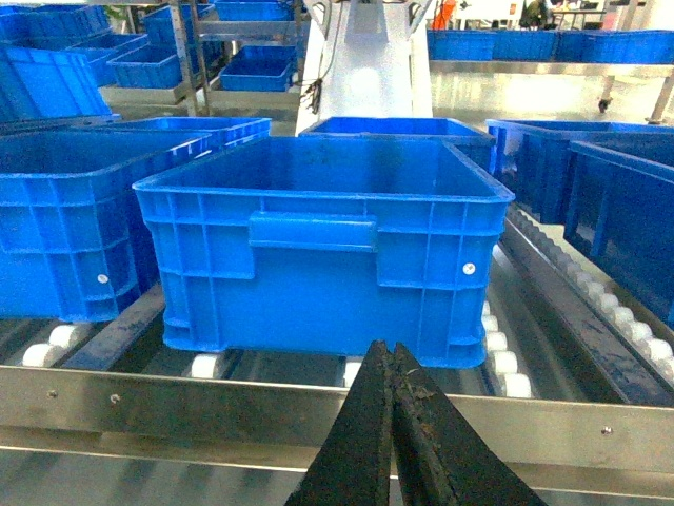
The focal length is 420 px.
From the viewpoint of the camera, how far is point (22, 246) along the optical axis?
42.6 cm

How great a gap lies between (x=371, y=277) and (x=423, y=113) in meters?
1.30

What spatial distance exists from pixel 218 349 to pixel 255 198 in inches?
6.12

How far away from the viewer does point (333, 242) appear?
33.7cm

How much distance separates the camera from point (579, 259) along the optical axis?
71.9 centimetres

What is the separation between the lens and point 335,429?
7.1cm

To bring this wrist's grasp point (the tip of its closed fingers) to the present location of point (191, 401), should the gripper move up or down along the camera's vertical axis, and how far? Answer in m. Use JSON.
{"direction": "down", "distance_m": 0.093}

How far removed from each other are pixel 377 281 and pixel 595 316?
27.6 centimetres

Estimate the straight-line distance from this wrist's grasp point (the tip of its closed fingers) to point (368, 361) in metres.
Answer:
0.01

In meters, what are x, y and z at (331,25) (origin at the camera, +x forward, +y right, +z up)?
(1.378, -0.035, 0.775)

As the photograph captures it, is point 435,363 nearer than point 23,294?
Yes

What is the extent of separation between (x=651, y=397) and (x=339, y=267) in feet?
0.93

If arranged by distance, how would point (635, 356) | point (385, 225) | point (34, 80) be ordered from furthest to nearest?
point (34, 80)
point (635, 356)
point (385, 225)

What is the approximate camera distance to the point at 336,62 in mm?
1400

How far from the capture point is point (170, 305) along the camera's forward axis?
402 mm

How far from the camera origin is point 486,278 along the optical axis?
35.9 cm

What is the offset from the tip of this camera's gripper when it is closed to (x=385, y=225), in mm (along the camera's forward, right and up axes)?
(239, 26, 53)

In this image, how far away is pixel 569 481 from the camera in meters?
0.35

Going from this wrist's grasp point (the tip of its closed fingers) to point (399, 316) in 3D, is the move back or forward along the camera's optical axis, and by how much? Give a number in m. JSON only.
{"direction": "forward", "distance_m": 0.276}

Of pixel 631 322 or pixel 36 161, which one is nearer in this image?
pixel 631 322

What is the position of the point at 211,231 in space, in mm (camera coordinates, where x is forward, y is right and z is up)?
(360, -111, 26)

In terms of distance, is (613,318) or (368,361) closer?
(368,361)

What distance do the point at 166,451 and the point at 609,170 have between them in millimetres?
651

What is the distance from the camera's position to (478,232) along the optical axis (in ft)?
1.10

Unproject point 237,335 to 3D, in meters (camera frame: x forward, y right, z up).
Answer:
(0.404, -0.100, -0.070)

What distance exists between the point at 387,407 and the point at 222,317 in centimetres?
34.4

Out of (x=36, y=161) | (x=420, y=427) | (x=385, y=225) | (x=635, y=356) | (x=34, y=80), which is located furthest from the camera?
(x=34, y=80)
